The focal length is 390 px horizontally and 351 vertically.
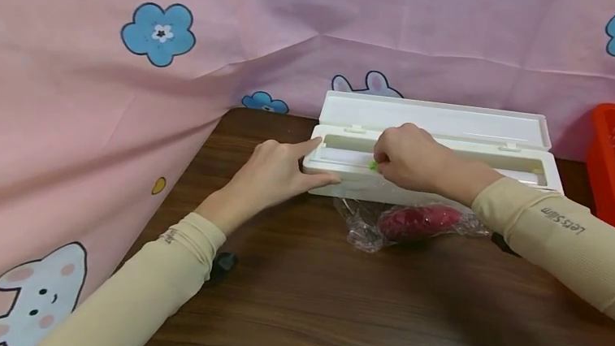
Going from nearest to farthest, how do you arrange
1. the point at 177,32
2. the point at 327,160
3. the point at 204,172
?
the point at 177,32 < the point at 327,160 < the point at 204,172

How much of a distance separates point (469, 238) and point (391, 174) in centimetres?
18.3

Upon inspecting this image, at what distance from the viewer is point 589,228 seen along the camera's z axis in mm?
276

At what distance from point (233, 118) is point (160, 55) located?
24.0 cm

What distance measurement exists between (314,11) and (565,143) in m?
0.454

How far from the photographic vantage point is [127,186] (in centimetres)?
51.2

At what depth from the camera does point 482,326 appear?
1.393ft

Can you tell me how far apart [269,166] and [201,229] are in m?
0.108

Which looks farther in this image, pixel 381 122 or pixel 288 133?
pixel 288 133

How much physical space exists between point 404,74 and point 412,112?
0.069m

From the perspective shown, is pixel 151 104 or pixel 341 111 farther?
pixel 341 111

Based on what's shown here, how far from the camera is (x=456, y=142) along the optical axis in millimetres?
529

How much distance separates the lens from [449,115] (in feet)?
1.882

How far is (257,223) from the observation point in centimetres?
55.5

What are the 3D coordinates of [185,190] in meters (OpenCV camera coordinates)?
(-0.175, 0.029, 0.601)

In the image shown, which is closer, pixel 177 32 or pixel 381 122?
pixel 177 32

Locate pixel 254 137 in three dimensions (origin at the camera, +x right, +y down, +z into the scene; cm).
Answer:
(-8.6, -6.5, 66.9)

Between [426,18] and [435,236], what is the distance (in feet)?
1.069

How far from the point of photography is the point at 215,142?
659mm

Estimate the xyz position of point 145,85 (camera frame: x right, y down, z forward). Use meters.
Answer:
(-0.186, -0.112, 0.486)

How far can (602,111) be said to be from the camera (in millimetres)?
517

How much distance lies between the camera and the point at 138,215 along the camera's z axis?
548mm

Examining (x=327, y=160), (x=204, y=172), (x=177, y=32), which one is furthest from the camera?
(x=204, y=172)
